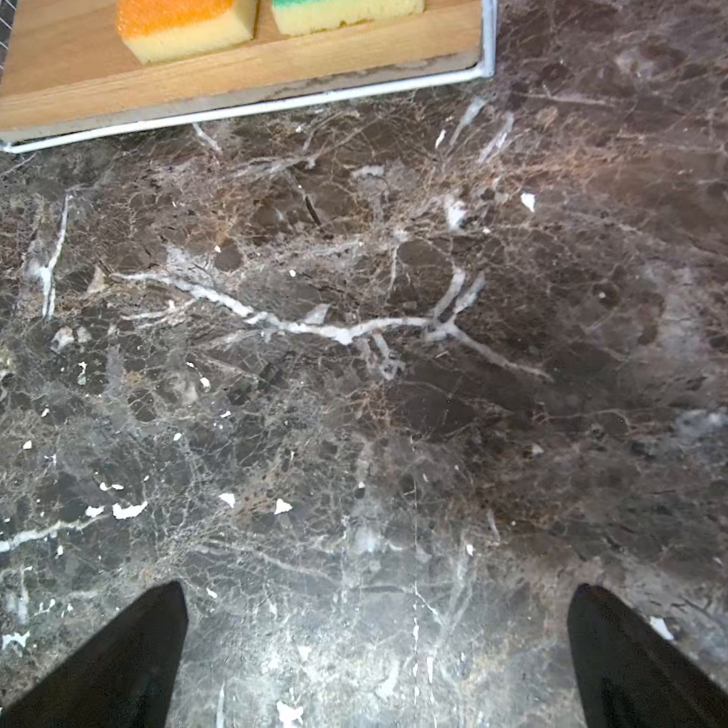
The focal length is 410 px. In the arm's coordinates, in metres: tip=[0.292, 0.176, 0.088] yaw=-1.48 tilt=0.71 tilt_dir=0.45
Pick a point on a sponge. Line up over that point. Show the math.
Sponge: at (166, 28)
Going straight down, the gripper lands at: (424, 545)
Offset right in the picture ≈ -0.112 m
Offset up in the picture ≈ 0.226 m
Picture right, in the arm's axes = (cos(yaw), sin(yaw)) = (cos(-1.48), sin(-1.48)) = (0.091, -0.996)
Picture up, in the arm's axes = (-sin(yaw), cos(yaw)) = (0.996, 0.091)
Move = offset right × picture right + offset up × picture up = -0.112 × (0.091, -0.996) + 0.226 × (0.996, 0.091) = (0.215, 0.132) m
Target = tip + move = (0.292, 0.176) + (0.215, 0.132) = (0.507, 0.308) m
Distance to move = √(0.215² + 0.132²) = 0.252 m
Lined up to begin with (within 0.02 m)? 0.252 ≥ 0.02, so no
